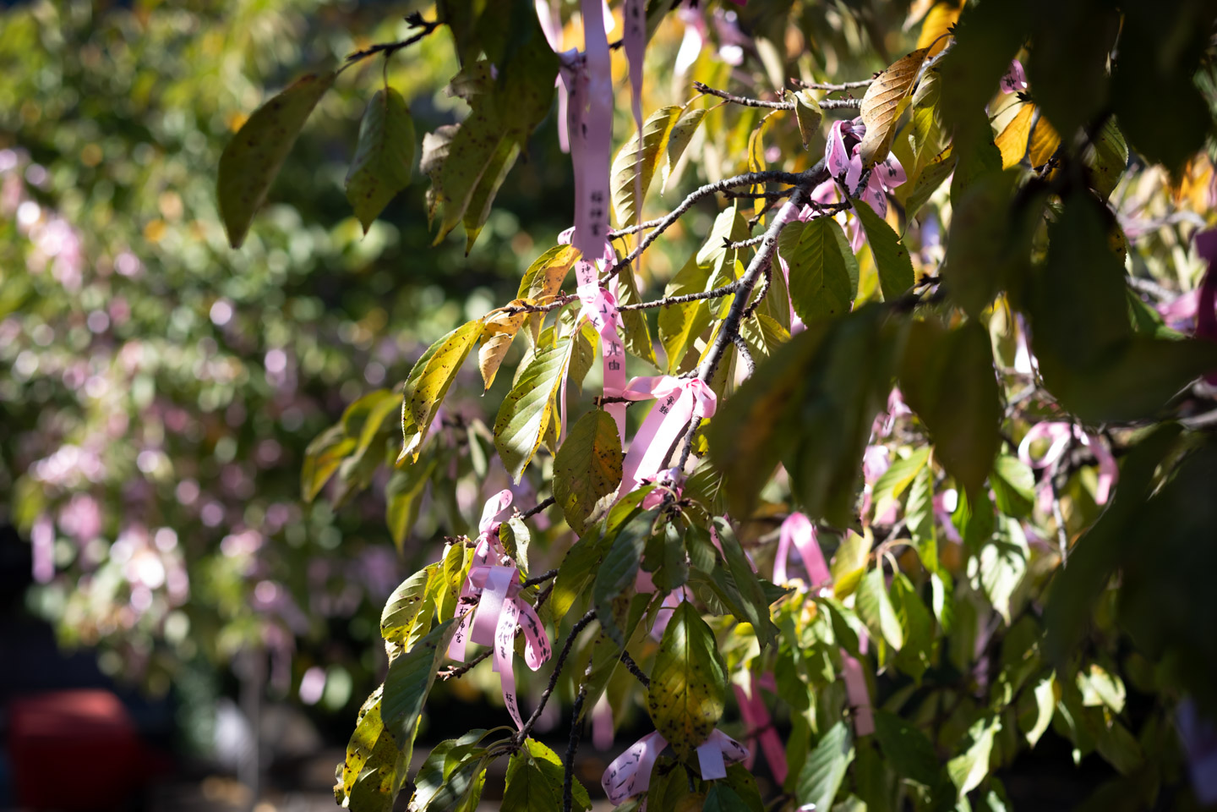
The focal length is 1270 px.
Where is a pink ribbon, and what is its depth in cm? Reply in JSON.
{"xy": [499, 607], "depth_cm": 90.7}
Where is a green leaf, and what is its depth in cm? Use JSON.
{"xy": [808, 415], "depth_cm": 64.2}
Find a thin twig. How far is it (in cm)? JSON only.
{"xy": [750, 282], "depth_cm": 90.8}
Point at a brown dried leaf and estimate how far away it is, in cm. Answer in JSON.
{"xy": [887, 105], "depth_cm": 98.1}
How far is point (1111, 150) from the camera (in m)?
0.998
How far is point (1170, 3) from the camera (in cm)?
60.7
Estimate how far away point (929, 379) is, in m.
0.672
